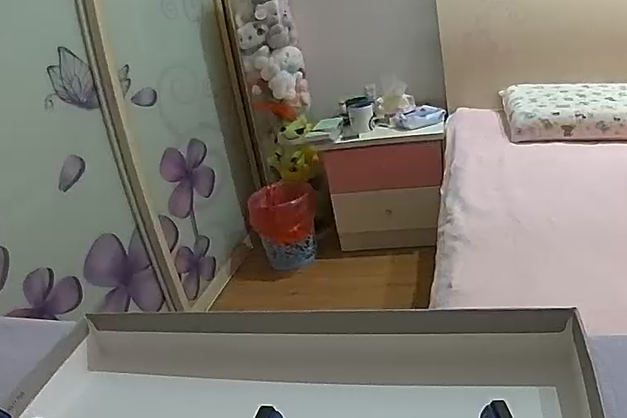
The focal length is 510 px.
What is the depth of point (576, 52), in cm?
173.9
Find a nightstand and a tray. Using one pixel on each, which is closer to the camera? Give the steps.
Nightstand: at (386, 173), depth ≈ 184.8 cm
Tray: at (376, 394), depth ≈ 27.4 cm
Compare the depths: 27.4 < 184.8
Answer: tray
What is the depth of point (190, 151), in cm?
173.3
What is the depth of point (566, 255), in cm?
97.3
